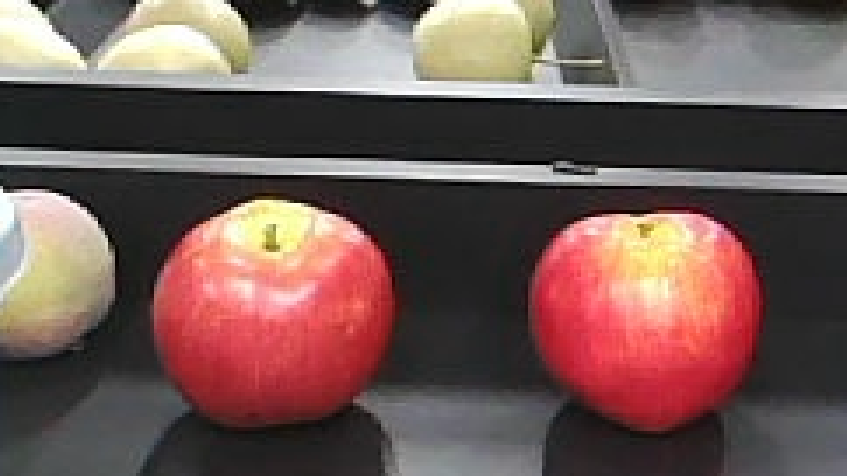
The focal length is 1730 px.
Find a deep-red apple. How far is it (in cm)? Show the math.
Pixel: (645, 295)
Edges: (530, 322), (757, 322)
Apparent size = 757 - 530 = 227 px
Actual size ≈ 9.5 cm
Depth = focal length * actual size / apparent size = 1730 * 9.5 / 227 = 72.4 cm
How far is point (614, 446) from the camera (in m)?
0.722
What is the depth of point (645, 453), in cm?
71.7
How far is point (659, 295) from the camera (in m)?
0.698
